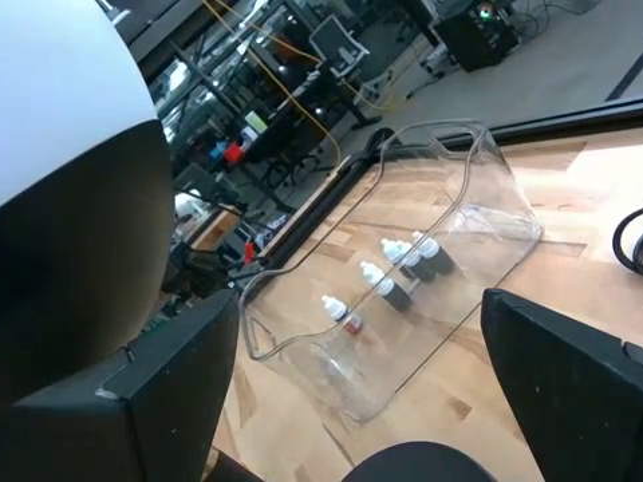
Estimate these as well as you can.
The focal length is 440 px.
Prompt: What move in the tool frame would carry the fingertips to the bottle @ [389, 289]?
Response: Right: 4.6cm, down: 13.7cm, forward: 27.9cm.

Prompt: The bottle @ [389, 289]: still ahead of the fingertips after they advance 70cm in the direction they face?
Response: No.

